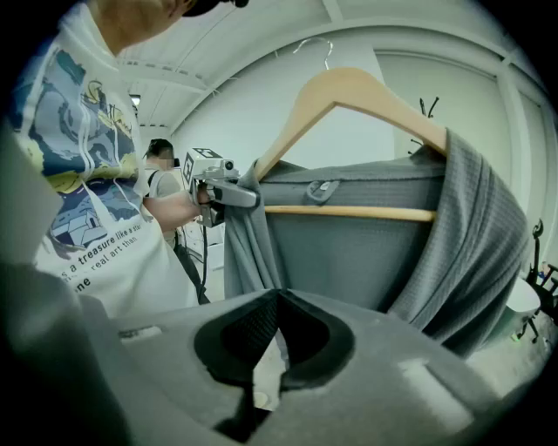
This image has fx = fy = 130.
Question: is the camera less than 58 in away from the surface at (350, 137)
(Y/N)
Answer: Y

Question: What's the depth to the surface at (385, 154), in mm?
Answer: 752 mm

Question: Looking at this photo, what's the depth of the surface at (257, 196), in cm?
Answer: 18.9 cm

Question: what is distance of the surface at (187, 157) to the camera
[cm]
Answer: 20.9 cm

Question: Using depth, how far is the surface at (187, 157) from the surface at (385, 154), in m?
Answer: 1.163 m

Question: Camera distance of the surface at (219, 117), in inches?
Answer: 53.3 in

